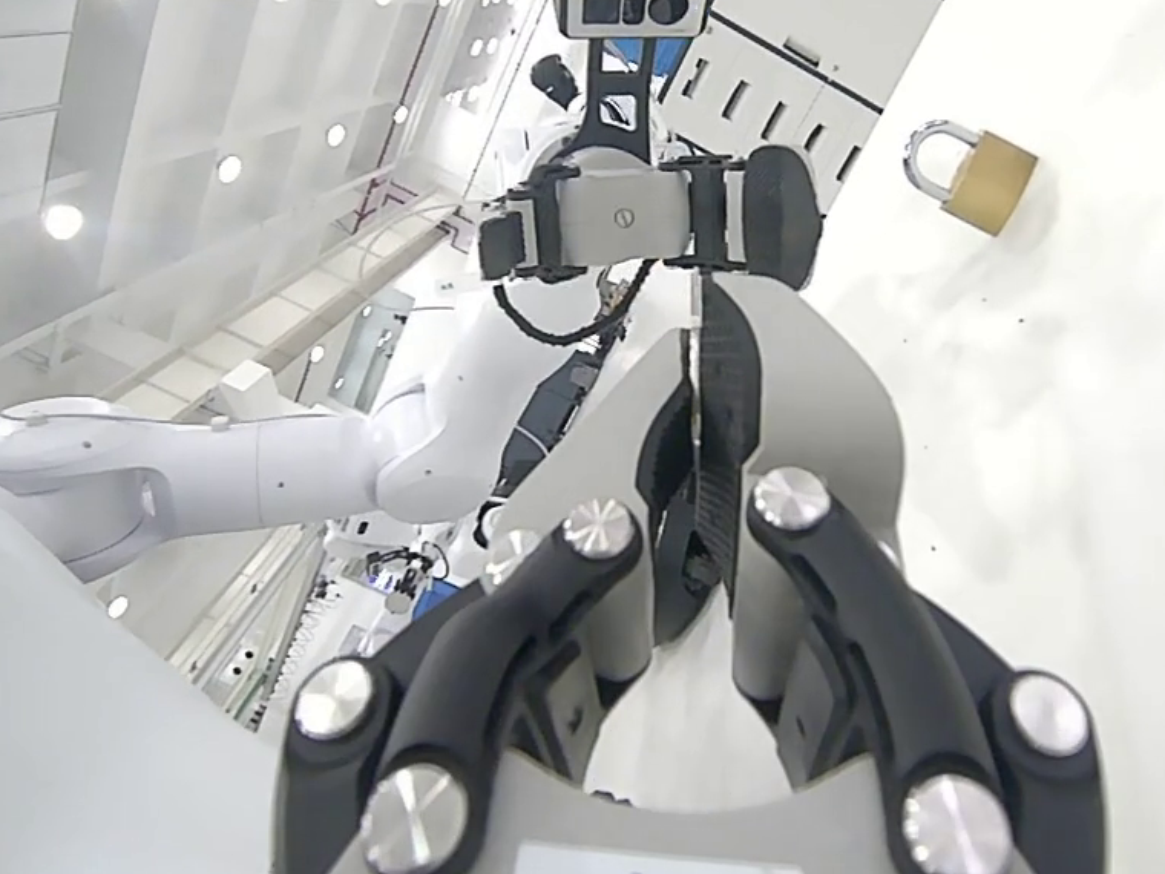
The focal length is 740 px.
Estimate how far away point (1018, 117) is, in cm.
40.3
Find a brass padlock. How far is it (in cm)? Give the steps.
Position in the image: (992, 175)
Endpoints: (946, 207), (983, 132)
Size in the image = √((983 − 946)² + (207 − 132)²) = 84 px
Actual size ≈ 4.1 cm
Depth = focal length × actual size ÷ size in the image = 740 × 4.1 ÷ 84 = 36.1 cm
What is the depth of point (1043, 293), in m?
0.313
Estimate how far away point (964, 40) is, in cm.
52.8
